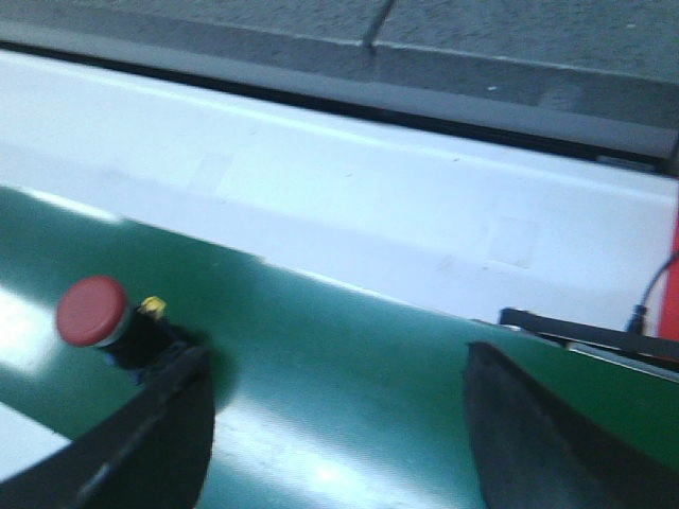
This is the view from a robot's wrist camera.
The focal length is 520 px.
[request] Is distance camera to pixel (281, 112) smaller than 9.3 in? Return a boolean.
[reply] False
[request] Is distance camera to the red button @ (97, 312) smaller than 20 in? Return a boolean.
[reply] True
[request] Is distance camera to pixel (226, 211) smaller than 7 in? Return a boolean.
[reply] False
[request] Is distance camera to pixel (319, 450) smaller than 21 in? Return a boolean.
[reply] True
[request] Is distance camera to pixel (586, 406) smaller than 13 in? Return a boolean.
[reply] True
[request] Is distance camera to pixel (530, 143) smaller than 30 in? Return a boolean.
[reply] True
